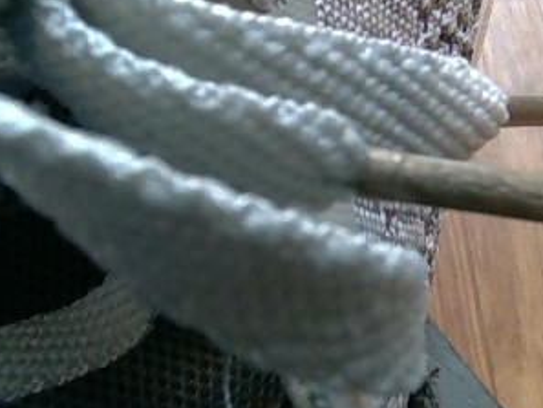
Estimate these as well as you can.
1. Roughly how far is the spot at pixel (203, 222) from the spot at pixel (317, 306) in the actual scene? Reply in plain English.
The spot at pixel (317, 306) lies at a distance from the spot at pixel (203, 222) of about 0.5 inches.
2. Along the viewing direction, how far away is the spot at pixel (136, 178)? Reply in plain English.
The range from the camera to the spot at pixel (136, 178) is 2.4 inches.
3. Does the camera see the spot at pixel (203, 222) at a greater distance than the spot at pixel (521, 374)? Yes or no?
No.
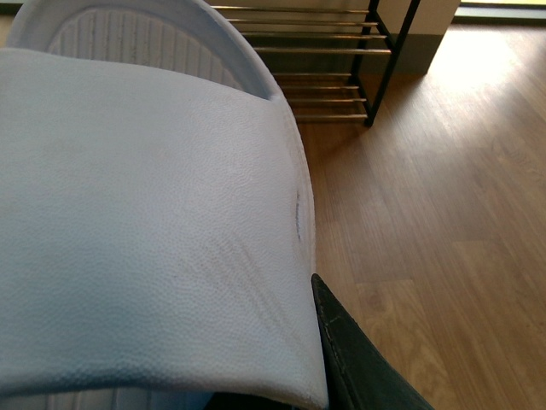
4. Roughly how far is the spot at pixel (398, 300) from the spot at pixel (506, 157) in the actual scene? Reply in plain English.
The spot at pixel (506, 157) lies at a distance from the spot at pixel (398, 300) of about 18.8 inches.
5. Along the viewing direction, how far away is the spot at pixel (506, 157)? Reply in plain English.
The range from the camera to the spot at pixel (506, 157) is 30.1 inches.
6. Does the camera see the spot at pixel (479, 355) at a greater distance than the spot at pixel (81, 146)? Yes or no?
Yes.
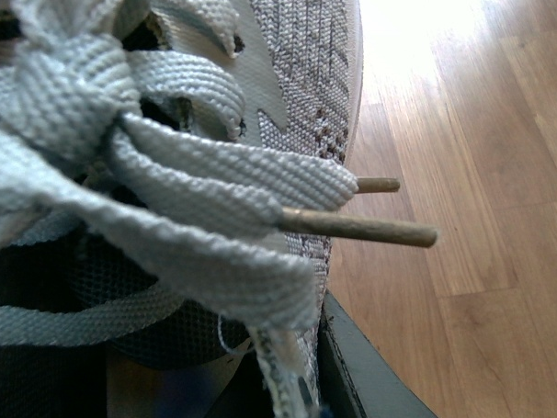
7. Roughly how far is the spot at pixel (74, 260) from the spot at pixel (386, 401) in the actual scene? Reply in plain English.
The spot at pixel (386, 401) lies at a distance from the spot at pixel (74, 260) of about 2.7 inches.
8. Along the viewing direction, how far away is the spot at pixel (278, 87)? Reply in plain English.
The range from the camera to the spot at pixel (278, 87) is 3.3 inches.
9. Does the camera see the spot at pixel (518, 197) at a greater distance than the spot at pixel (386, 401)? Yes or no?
Yes.
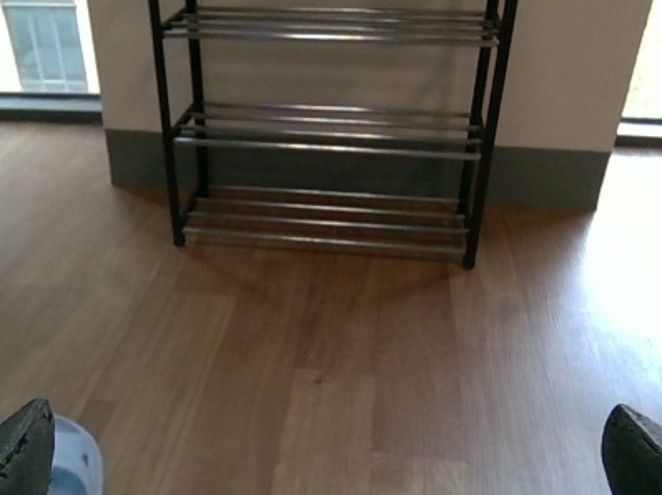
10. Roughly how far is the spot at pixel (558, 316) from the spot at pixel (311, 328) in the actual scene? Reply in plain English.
The spot at pixel (311, 328) lies at a distance from the spot at pixel (558, 316) of about 14.7 inches.
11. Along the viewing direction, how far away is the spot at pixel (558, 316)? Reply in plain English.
The range from the camera to the spot at pixel (558, 316) is 40.3 inches.
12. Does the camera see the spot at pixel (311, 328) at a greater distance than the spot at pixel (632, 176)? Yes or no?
No.
